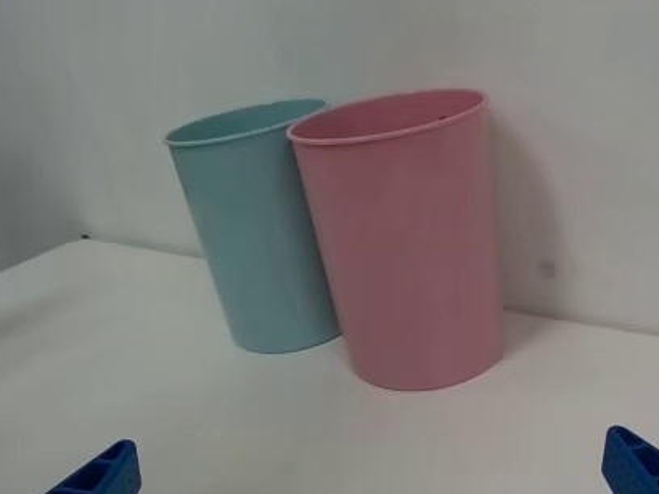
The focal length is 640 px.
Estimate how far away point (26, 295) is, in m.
0.893
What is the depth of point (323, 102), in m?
0.664
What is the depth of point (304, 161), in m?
0.490
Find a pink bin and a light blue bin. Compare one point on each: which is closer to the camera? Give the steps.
Pink bin: at (410, 237), depth ~ 47.2 cm
Light blue bin: at (259, 229), depth ~ 57.3 cm
Compare the depths: 47.2 < 57.3
Closer to the camera: pink bin
